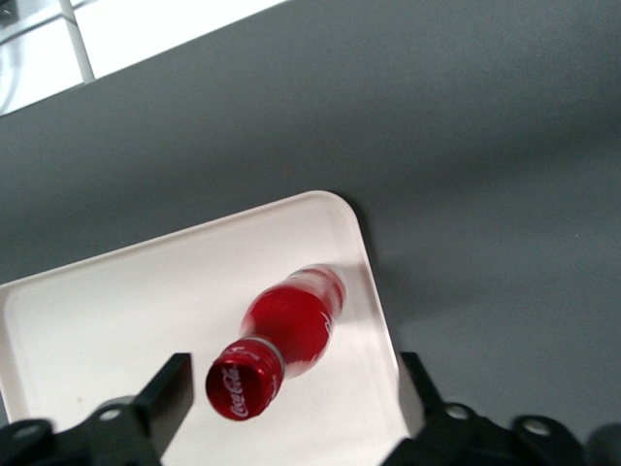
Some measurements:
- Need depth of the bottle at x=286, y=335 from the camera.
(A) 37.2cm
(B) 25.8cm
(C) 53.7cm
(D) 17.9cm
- D
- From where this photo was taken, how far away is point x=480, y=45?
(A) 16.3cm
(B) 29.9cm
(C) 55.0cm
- B
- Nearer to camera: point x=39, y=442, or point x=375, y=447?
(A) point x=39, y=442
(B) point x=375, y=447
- A
